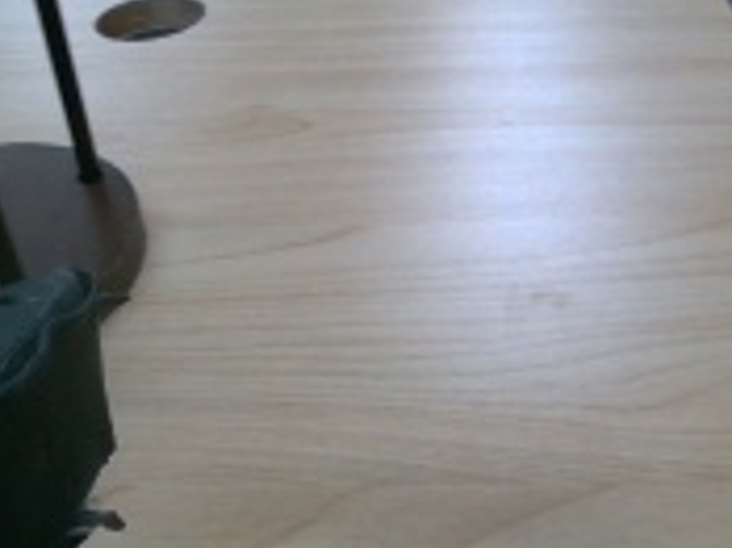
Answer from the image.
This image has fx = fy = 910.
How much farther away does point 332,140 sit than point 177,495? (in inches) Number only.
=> 4.5
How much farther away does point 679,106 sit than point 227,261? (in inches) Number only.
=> 2.1
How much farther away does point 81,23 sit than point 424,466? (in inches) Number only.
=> 8.1
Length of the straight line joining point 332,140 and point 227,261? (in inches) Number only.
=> 2.8
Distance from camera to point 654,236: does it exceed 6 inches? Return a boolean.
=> true
